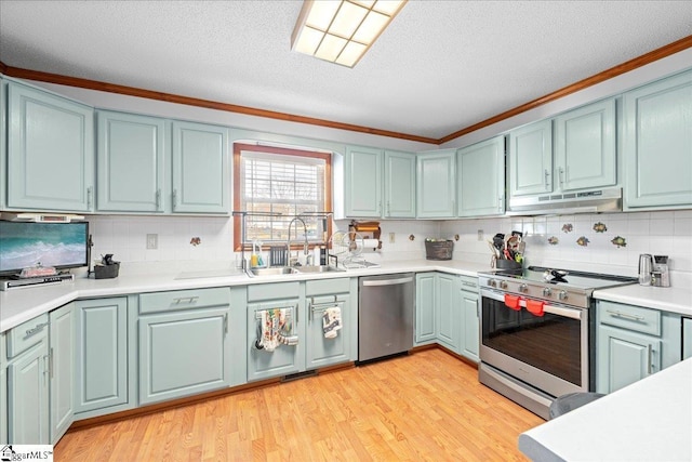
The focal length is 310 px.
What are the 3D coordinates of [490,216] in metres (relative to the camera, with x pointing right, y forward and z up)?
(1.44, 3.05, 0.14)

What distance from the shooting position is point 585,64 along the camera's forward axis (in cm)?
218

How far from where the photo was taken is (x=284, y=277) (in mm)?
2482

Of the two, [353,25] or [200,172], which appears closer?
[353,25]

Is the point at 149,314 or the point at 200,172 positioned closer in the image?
the point at 149,314

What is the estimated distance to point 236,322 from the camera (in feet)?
7.66

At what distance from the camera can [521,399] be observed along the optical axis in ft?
7.25

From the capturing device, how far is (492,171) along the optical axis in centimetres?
292

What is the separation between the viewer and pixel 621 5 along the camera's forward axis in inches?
63.4

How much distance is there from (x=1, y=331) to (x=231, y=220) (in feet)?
5.71

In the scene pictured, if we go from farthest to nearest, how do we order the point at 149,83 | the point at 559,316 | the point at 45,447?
the point at 149,83, the point at 559,316, the point at 45,447

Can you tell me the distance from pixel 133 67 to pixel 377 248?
271 cm

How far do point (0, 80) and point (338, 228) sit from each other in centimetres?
264

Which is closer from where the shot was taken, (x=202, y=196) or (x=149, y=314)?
(x=149, y=314)

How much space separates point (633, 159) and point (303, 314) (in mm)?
2538

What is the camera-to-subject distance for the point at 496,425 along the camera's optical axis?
6.54 ft

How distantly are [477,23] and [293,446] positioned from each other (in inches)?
105

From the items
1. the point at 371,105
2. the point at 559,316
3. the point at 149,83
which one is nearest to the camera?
the point at 559,316

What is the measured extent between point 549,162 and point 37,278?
12.2 ft

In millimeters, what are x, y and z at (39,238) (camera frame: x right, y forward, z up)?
(-2109, 2107, -52)

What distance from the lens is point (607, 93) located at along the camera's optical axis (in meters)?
2.30

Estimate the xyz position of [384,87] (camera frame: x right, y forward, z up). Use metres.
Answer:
(0.31, 2.51, 1.18)

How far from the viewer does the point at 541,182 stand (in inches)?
96.7
